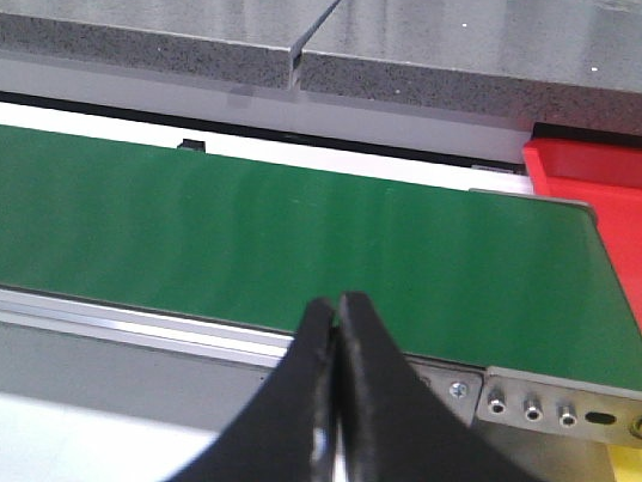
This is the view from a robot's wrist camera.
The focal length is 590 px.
<question>How far must I translate sideways so my jaws align with the green conveyor belt?</question>
<answer>3 inches to the right</answer>
<question>How far is the green conveyor belt from where the picture was taken?</question>
<answer>12 inches</answer>
